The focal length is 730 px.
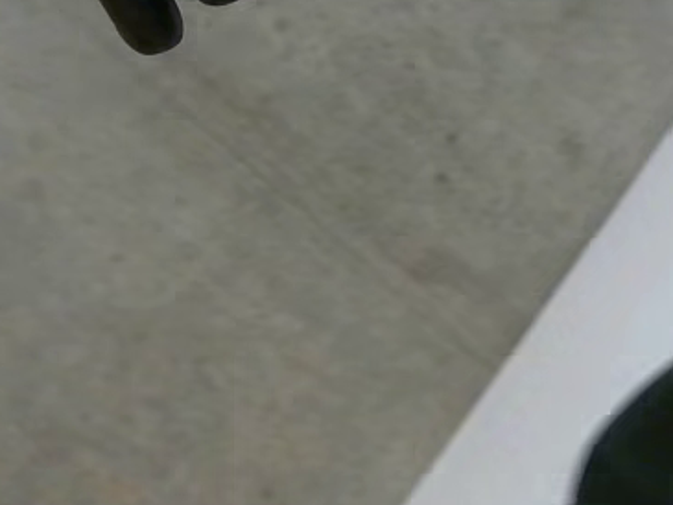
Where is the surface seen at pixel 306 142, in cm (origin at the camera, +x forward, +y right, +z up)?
(65.1, -2.5, 9.8)

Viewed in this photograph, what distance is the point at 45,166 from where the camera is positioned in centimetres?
62.0

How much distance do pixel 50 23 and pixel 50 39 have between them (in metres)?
0.01

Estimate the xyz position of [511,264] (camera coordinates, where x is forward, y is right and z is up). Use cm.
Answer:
(66.6, 16.5, -1.1)

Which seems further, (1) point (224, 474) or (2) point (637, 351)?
(1) point (224, 474)

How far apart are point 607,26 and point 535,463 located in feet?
1.52

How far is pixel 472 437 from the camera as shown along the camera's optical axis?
1.969ft

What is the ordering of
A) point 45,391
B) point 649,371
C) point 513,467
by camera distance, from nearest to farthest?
point 649,371, point 513,467, point 45,391

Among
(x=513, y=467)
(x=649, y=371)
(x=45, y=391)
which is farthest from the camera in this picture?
(x=45, y=391)

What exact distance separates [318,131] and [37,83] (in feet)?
0.76

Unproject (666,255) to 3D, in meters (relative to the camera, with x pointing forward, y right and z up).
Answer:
(0.499, 0.239, -0.003)

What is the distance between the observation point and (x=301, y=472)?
0.63 metres

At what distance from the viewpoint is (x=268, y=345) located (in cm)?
63.1

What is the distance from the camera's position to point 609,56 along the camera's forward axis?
70.0cm

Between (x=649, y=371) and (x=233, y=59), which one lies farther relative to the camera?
(x=233, y=59)

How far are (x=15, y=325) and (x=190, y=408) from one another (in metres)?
0.15

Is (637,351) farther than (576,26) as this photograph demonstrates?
No

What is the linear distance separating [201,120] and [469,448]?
0.36 m

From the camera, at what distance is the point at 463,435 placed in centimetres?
61.9

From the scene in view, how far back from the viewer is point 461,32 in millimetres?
680

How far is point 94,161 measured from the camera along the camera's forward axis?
2.054ft

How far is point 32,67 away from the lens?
0.63 meters

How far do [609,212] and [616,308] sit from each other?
0.653 ft
